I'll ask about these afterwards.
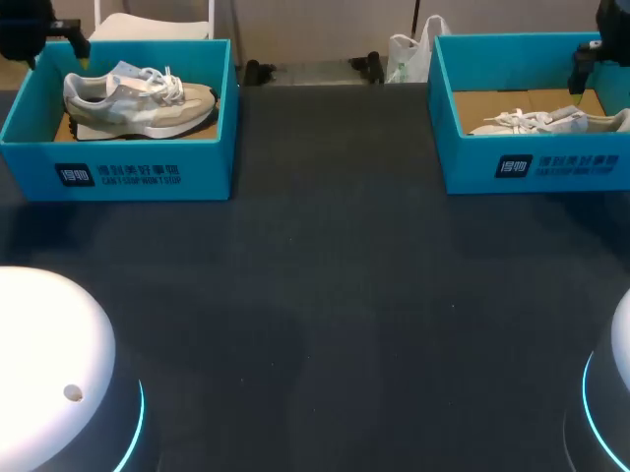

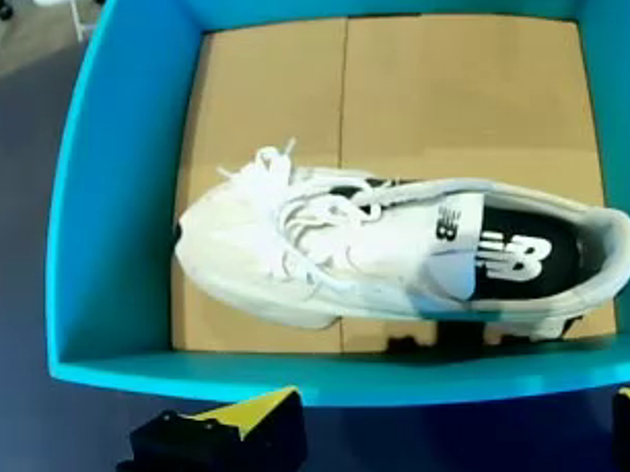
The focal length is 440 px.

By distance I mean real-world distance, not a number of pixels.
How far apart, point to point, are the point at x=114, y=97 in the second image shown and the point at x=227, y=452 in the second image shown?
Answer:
26.9 centimetres
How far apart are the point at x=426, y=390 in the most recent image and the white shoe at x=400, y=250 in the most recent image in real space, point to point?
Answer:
7.3 centimetres
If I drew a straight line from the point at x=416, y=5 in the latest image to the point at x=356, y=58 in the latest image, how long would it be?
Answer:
7.0 centimetres
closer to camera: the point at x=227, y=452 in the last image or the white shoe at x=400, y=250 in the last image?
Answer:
the point at x=227, y=452 in the last image
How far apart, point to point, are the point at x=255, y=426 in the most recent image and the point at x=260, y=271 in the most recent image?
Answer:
16.7 centimetres
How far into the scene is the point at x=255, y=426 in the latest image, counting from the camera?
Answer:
9.1 centimetres
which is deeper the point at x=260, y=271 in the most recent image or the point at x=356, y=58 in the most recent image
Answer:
the point at x=356, y=58 in the most recent image
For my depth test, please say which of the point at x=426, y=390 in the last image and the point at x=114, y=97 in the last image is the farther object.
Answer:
the point at x=114, y=97 in the last image
